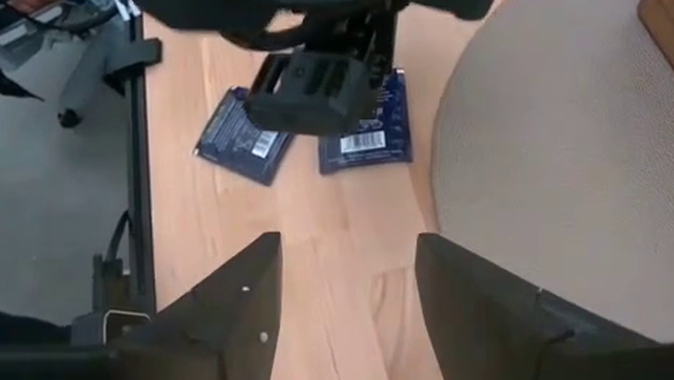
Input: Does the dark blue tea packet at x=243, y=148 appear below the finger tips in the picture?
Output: No.
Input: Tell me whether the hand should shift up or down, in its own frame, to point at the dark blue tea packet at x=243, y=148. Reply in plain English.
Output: In the gripper's frame, the vertical direction toward the dark blue tea packet at x=243, y=148 is down.
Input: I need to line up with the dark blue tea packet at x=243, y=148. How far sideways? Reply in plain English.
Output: The side offset from the fingertips to the dark blue tea packet at x=243, y=148 works out to 6.1 centimeters to the left.
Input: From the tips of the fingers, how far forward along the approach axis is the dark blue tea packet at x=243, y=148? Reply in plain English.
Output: The dark blue tea packet at x=243, y=148 lies ahead of the gripper tips, along the gripper axis, by 23.8 centimeters.
